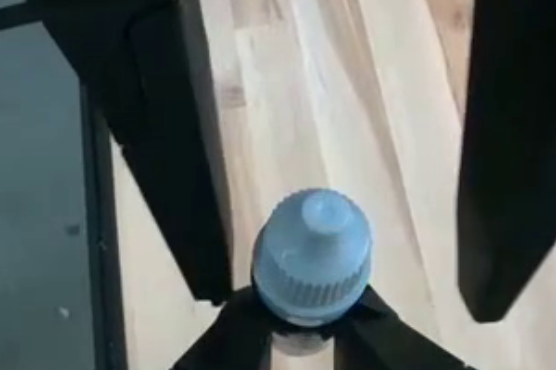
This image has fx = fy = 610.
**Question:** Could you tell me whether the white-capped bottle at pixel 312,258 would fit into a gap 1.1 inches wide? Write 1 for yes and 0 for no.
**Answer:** 1

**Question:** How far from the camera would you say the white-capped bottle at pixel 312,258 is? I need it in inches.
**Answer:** approximately 3.2 inches

